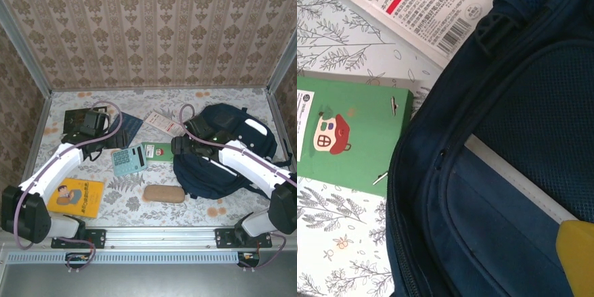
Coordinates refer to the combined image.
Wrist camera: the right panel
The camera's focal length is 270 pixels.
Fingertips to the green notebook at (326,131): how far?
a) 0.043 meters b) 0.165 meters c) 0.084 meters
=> b)
